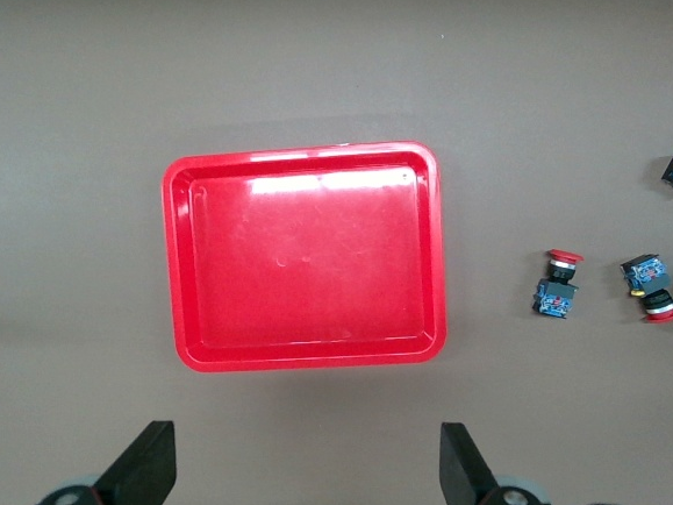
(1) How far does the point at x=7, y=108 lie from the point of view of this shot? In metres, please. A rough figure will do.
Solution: 0.57 m
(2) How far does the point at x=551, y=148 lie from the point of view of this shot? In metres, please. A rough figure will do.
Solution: 0.55 m
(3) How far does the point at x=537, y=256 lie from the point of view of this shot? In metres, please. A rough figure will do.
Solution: 0.56 m
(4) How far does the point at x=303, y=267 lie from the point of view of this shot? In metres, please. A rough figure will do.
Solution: 0.57 m
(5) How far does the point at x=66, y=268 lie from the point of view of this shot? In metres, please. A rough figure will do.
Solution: 0.58 m
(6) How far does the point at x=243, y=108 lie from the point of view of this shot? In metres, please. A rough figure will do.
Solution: 0.56 m
